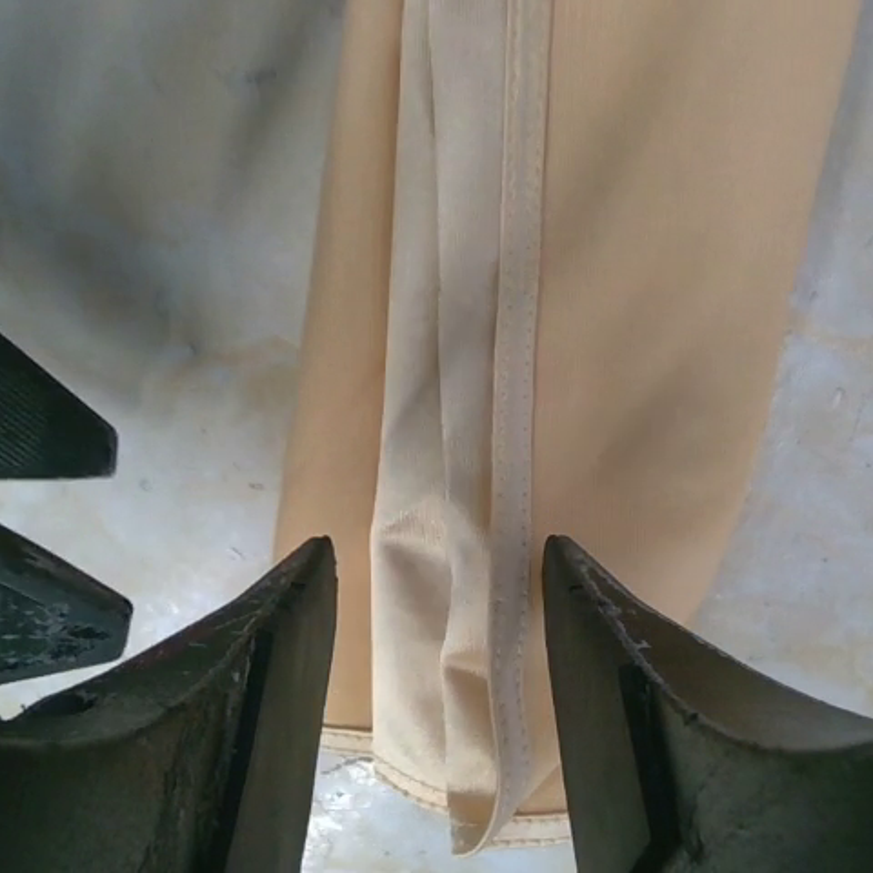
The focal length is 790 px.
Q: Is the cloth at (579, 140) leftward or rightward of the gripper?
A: Right.
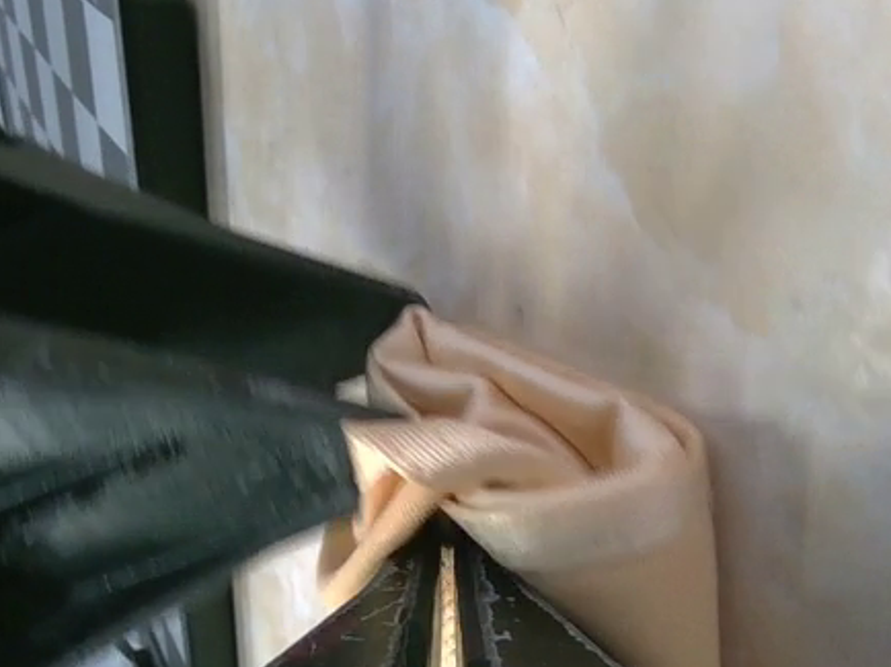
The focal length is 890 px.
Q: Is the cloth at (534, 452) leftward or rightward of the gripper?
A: Right.
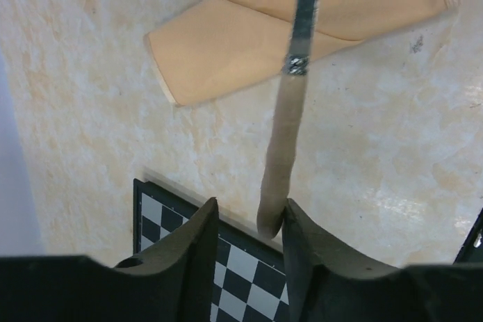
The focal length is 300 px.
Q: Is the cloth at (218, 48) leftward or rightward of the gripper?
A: Left.
